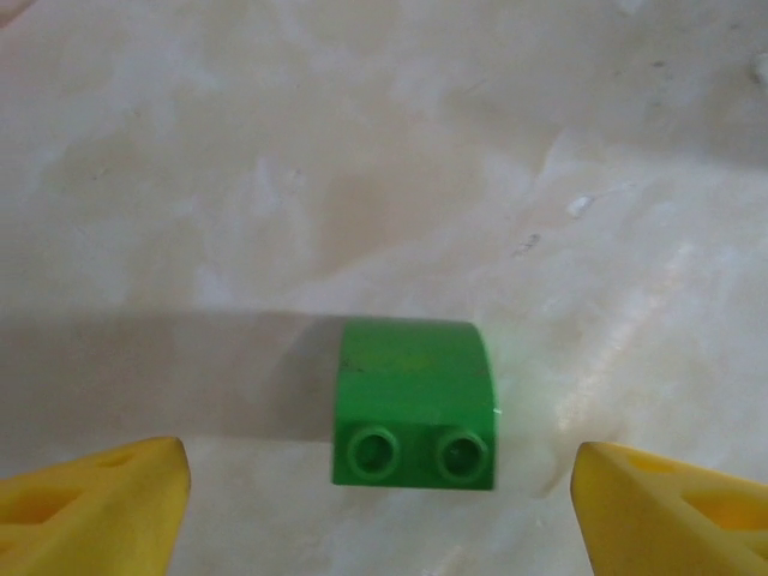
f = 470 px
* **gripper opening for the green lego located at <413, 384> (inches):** 1.2
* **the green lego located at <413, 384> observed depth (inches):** 3.7
